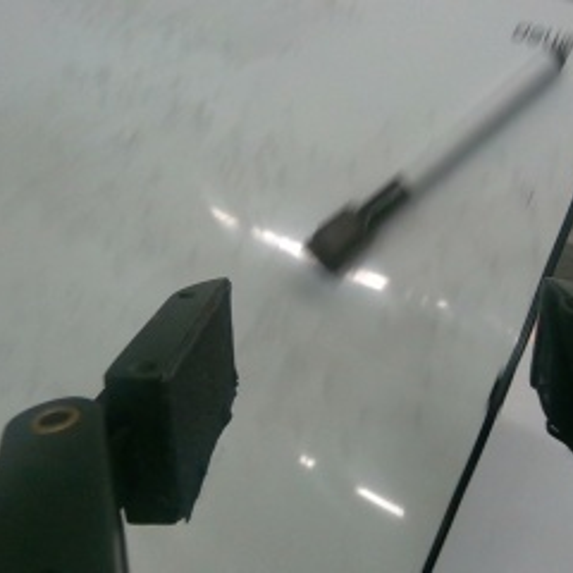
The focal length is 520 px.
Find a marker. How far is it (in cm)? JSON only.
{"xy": [344, 232], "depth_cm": 20.2}
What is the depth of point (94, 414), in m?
0.065
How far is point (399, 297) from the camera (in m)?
0.195
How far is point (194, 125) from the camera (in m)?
0.230
